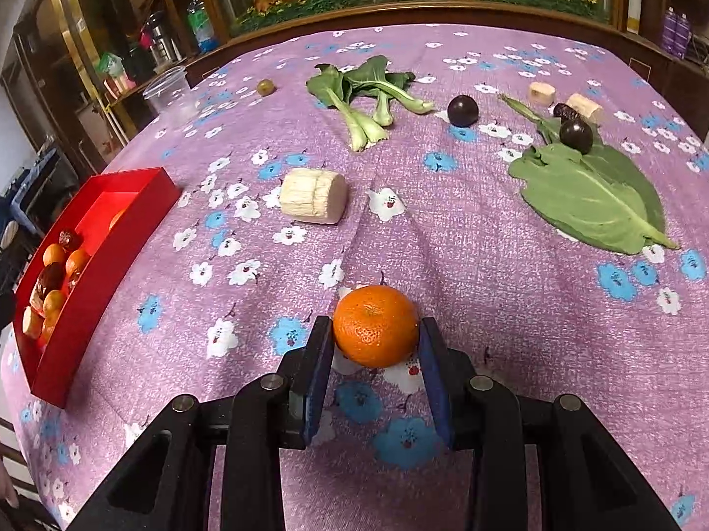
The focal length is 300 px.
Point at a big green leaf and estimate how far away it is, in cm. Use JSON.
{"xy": [591, 198], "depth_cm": 14.9}
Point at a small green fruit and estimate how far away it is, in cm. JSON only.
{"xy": [266, 86], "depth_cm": 33.9}
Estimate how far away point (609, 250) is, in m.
0.14
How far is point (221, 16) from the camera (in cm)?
99.4
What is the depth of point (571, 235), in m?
0.15
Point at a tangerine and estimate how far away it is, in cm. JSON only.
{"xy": [376, 325], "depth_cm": 10.6}
